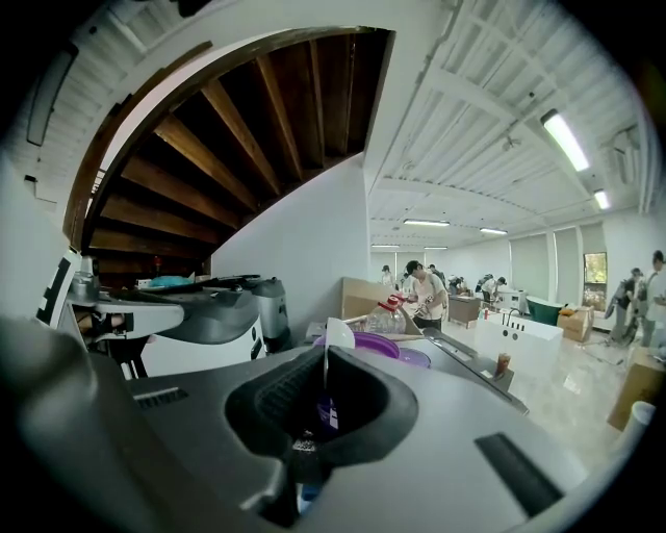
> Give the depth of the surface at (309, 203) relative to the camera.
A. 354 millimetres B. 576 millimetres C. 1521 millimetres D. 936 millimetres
C
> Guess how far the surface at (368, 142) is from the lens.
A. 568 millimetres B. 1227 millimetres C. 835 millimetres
B
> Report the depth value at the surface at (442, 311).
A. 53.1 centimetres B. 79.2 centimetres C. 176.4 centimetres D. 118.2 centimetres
C
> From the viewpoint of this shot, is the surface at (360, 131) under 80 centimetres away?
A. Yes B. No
B
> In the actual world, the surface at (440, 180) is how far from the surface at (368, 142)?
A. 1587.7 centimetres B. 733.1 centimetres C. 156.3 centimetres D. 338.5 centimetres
C
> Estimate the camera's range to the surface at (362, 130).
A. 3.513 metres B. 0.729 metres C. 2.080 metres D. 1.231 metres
D
